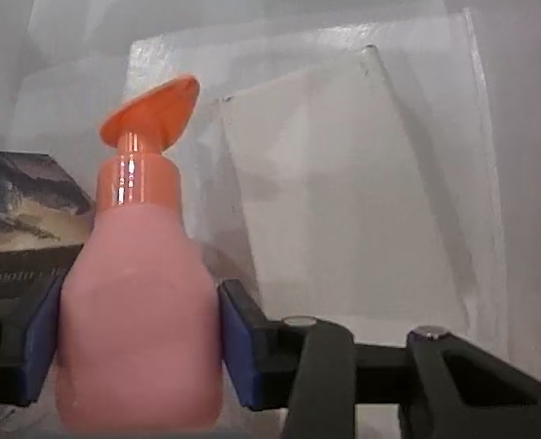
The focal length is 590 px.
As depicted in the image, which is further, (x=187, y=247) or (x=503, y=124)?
(x=503, y=124)

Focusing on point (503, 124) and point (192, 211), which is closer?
point (503, 124)

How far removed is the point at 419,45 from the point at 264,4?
7.0cm

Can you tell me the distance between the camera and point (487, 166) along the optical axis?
0.672 feet

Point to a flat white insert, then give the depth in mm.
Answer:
(319,157), 191 mm

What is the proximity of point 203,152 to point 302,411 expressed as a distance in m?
0.17

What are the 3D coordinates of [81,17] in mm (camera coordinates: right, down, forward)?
(-89, -98, 267)

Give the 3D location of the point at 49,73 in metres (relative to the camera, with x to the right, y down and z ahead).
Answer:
(-0.103, -0.069, 0.262)

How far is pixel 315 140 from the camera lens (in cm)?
19.3

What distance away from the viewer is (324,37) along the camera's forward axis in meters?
0.24

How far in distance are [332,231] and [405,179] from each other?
28mm

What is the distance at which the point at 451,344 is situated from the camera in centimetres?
9.4

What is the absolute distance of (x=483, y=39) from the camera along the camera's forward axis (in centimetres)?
20.2

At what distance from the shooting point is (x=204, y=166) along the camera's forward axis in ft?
0.76

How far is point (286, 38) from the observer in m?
0.24

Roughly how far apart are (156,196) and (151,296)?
1.35 inches

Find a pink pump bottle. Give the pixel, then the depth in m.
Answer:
(139, 293), 0.126 m

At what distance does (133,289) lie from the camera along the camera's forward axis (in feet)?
0.41

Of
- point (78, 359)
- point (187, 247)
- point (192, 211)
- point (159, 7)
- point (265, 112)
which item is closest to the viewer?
point (78, 359)
